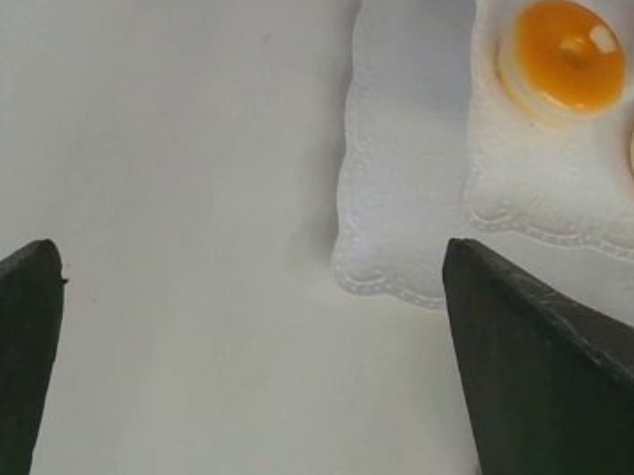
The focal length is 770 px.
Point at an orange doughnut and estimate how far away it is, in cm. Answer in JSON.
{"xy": [561, 61], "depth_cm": 38.9}
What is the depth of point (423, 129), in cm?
53.6
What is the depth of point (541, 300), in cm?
10.8
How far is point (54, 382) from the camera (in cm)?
43.7
